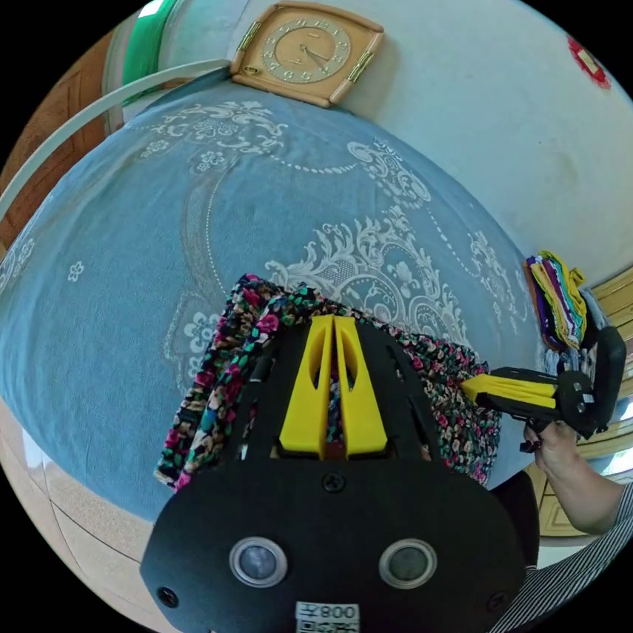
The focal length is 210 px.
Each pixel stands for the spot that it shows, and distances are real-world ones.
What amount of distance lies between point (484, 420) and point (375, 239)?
0.310m

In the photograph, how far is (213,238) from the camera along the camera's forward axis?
0.192 meters

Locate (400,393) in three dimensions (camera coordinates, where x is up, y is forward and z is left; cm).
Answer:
(-3.0, 7.3, -3.2)

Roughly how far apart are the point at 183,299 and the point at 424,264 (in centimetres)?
33.2

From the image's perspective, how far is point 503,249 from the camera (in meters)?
0.563

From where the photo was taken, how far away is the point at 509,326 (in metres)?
0.386

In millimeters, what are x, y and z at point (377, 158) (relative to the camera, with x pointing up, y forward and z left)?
(369, 393, -132)

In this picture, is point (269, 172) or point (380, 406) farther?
point (269, 172)

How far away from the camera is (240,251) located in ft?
0.649

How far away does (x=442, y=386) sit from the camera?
0.213m

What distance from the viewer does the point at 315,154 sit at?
1.018ft

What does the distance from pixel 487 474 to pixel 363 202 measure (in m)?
0.459

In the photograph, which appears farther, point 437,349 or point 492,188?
point 492,188

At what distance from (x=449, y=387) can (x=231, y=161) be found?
0.424 metres

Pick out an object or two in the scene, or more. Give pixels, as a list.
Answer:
- blue bed (124, 246)

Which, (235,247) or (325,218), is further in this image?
(325,218)

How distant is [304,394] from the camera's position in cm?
7.6

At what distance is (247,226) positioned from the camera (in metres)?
0.211
